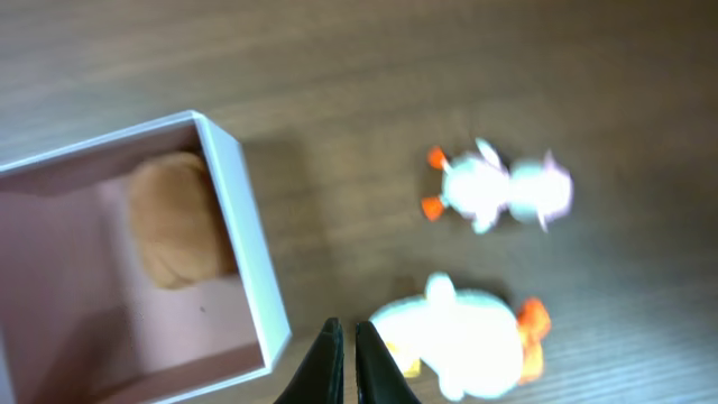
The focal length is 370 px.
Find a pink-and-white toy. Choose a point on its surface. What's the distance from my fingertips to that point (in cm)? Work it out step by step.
Where the fingertips would meet: at (354, 334), depth ≈ 9.5 cm
Pink-and-white toy: at (485, 190), depth ≈ 30.6 cm
Ahead = object depth − fingertip depth = 30.6 − 9.5 = 21.1 cm
Right of the fingertips ≈ 10.9 cm
Down from the fingertips ≈ -4.4 cm
Straight-line distance = √(ahead² + right² + down²) = √(21.1² + 10.9² + (-4.4)²) = 24.2 cm
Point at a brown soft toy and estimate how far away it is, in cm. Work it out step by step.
Location: (175, 214)
Edge pixels: (157, 157), (194, 282)
Span in pixels = √((194 − 157)² + (282 − 157)²) = 130 px
Real span ≈ 10.1 cm
Depth = focal length × real span ÷ span in pixels = 370 × 10.1 ÷ 130 = 28.7 cm
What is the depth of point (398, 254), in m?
0.344
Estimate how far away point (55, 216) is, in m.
0.342
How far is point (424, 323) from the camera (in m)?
0.296
